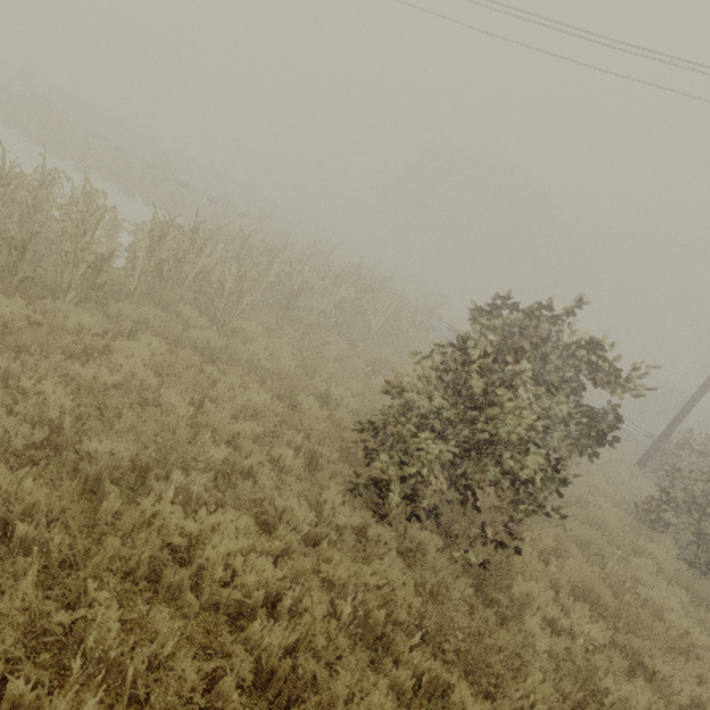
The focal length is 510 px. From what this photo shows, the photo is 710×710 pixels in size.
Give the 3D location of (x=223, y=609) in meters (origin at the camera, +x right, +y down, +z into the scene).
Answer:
(-1.16, 2.20, 4.36)

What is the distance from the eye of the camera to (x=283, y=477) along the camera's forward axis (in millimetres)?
5874

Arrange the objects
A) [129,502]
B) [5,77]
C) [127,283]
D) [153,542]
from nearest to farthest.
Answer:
[153,542], [129,502], [127,283], [5,77]

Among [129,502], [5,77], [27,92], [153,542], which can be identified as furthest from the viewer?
[5,77]

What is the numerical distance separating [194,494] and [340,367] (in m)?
7.11

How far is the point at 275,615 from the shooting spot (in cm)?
442

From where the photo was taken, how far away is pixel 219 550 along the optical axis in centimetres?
424

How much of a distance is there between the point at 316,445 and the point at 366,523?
152 cm

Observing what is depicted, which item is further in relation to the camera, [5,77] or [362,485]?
[5,77]

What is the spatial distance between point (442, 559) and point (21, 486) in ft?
15.4

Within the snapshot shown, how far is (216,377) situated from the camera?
26.4 feet

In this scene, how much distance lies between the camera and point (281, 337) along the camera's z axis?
38.3 feet

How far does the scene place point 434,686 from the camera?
490 centimetres

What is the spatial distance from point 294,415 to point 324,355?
404cm

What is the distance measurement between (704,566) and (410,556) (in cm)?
809

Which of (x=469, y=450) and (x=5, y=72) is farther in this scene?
(x=5, y=72)

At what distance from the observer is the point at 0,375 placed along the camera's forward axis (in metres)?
5.21

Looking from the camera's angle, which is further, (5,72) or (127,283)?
(5,72)
